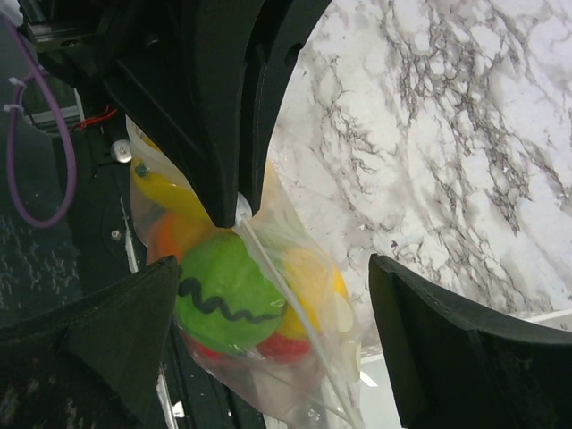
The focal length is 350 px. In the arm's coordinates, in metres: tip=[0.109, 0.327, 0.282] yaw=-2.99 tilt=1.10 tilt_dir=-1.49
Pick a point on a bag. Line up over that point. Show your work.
Bag: at (264, 315)
Going straight down, the gripper lands at: (271, 267)
Gap right in the picture ≈ -0.001 m
Gap up in the picture ≈ -0.024 m
Picture right, in the arm's axes = (cos(yaw), sin(yaw)) = (cos(-2.99), sin(-2.99)) = (-0.989, -0.151)
Picture up, in the arm's axes = (-sin(yaw), cos(yaw)) = (0.151, -0.989)
Move = gap right * picture right + gap up * picture up = -0.001 * (-0.989, -0.151) + (-0.024) * (0.151, -0.989) = (-0.003, 0.024) m
Goal = tip + move = (0.109, 0.327) + (-0.003, 0.024) = (0.106, 0.351) m
Distance to move = sqrt((-0.003)^2 + 0.024^2) = 0.024 m
Lined up before the move (within 0.02 m)? 0.024 >= 0.02, so no
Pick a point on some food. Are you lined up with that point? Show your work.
Food: at (229, 308)
Going straight down, the gripper lands at: (271, 267)
Gap right in the picture ≈ -0.021 m
Gap up in the picture ≈ -0.021 m
Picture right, in the arm's axes = (cos(yaw), sin(yaw)) = (cos(-2.99), sin(-2.99)) = (-0.989, -0.151)
Picture up, in the arm's axes = (-sin(yaw), cos(yaw)) = (0.151, -0.989)
Move = gap right * picture right + gap up * picture up = -0.021 * (-0.989, -0.151) + (-0.021) * (0.151, -0.989) = (0.018, 0.024) m
Goal = tip + move = (0.109, 0.327) + (0.018, 0.024) = (0.127, 0.351) m
Distance to move = sqrt(0.018^2 + 0.024^2) = 0.030 m
Lined up (within 0.02 m)? 0.030 >= 0.02, so no
